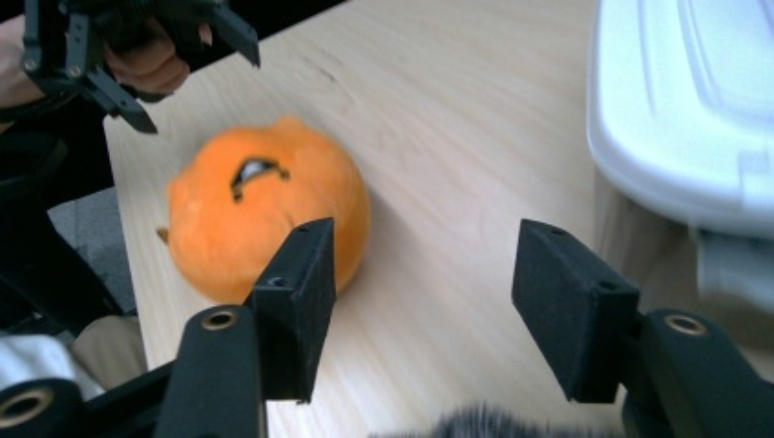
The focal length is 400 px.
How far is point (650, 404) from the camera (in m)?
0.07
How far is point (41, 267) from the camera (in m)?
0.46
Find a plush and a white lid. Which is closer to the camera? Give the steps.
Plush: pixel (272, 177), depth: about 20.9 cm
White lid: pixel (681, 61), depth: about 15.1 cm
Compare the depths: 15.1 < 20.9
Answer: white lid
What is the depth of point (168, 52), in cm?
29.9
